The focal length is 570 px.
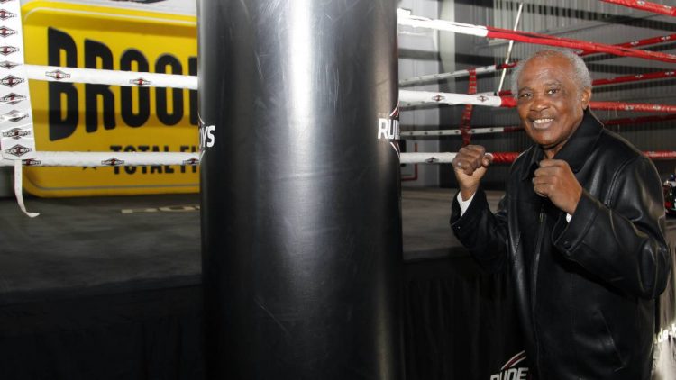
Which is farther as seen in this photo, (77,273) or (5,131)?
(5,131)

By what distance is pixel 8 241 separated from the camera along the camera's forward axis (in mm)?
1871

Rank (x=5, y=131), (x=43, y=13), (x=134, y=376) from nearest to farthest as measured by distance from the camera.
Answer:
(x=134, y=376), (x=5, y=131), (x=43, y=13)

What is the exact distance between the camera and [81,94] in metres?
4.56

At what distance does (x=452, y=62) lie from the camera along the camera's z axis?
6637 millimetres

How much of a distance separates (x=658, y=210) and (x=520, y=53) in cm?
538

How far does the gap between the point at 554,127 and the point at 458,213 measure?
30 centimetres

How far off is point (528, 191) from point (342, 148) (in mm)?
586

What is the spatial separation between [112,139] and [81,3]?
1.12 meters

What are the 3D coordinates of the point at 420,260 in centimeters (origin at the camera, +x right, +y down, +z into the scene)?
(25, 21, 172)

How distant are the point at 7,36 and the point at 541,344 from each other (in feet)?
7.05

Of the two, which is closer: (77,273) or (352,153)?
(352,153)

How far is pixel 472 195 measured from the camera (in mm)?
1325

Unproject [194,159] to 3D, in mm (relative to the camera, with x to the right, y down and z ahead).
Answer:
(-648, -136, 2576)

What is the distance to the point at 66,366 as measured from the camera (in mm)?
1154

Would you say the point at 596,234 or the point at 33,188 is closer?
the point at 596,234

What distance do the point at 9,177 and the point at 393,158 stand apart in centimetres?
441

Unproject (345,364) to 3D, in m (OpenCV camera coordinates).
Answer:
(0.01, 0.29, 0.94)

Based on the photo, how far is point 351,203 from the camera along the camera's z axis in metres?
0.94

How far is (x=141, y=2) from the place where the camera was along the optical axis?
15.9 ft

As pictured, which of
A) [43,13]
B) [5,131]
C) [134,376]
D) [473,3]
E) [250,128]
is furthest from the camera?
[473,3]

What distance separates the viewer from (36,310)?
1.13 m

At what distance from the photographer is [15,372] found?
1.09 m
